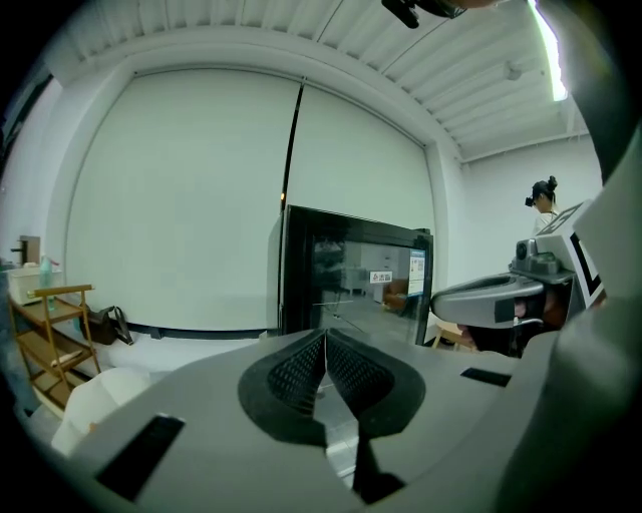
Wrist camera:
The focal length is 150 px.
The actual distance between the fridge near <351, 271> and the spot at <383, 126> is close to 1911 millimetres.
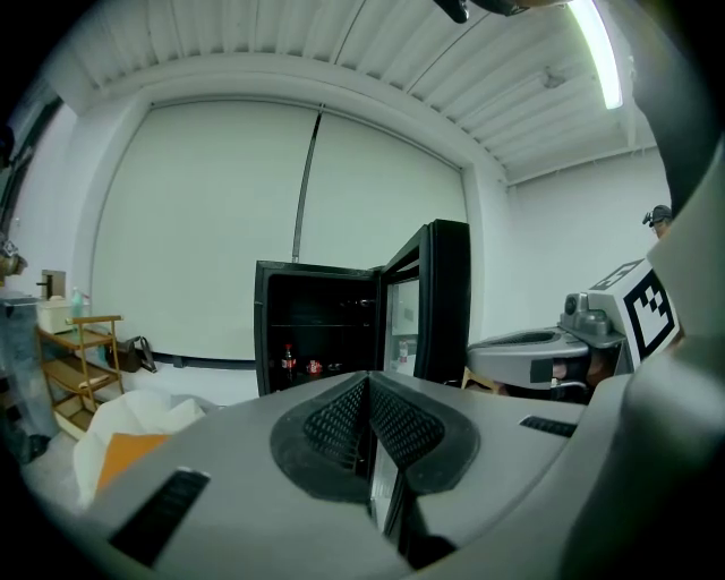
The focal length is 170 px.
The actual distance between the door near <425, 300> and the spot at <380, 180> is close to 1507 millimetres.
